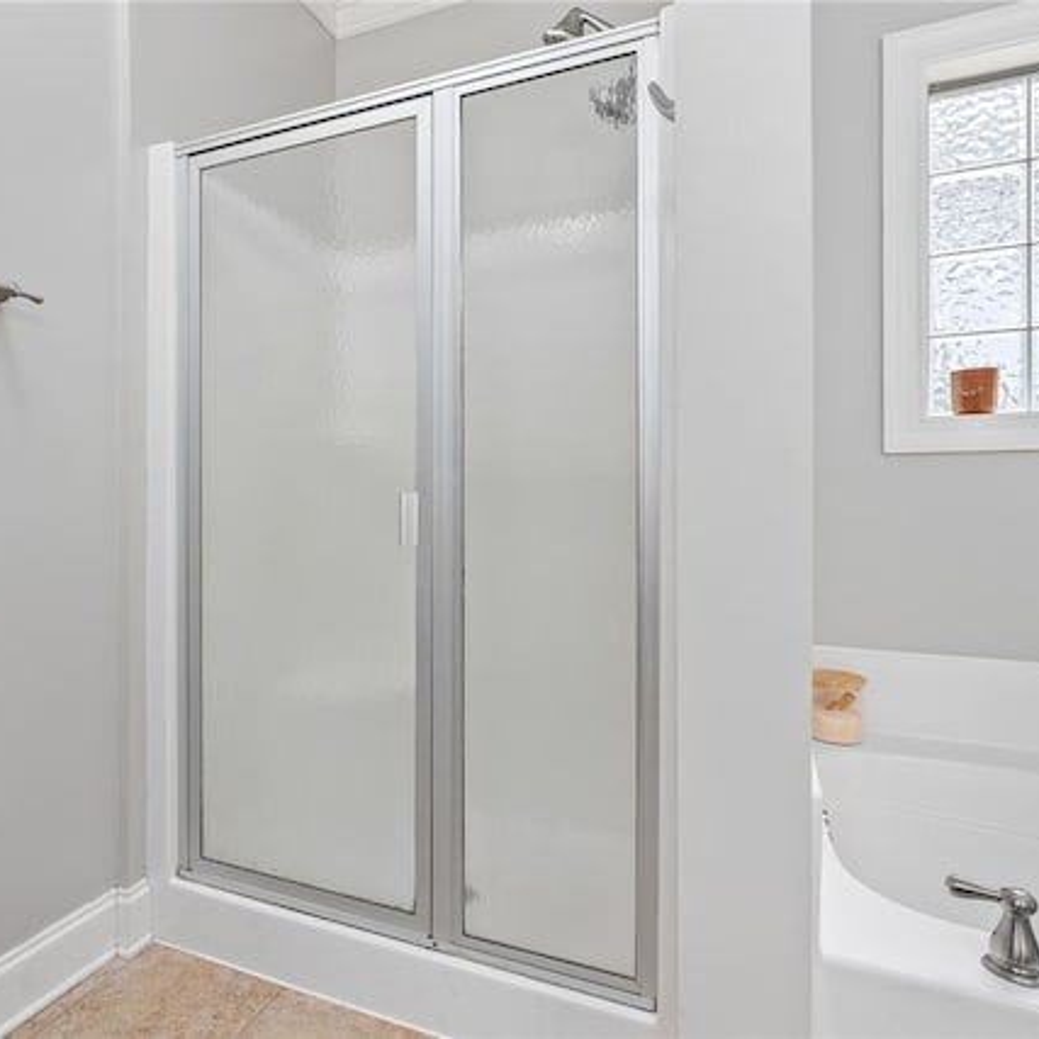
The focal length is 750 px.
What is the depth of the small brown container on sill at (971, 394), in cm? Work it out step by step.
Opposite edges: (950, 391), (999, 391)
True span ≈ 11.7 cm
Span in pixels = 999 − 950 = 49 px
Distance = focal length × true span ÷ span in pixels = 750 × 11.7 ÷ 49 = 179.1 cm
